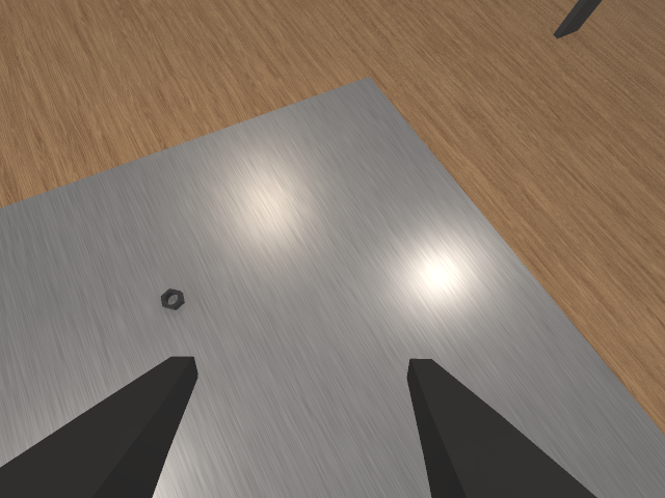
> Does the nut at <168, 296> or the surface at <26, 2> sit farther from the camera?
The surface at <26, 2>.
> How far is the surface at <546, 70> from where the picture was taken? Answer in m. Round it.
1.6 m.
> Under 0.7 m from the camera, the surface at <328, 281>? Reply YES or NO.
YES.
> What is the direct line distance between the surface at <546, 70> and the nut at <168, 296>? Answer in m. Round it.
2.0 m.
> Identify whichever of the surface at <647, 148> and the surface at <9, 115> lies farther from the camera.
The surface at <647, 148>.
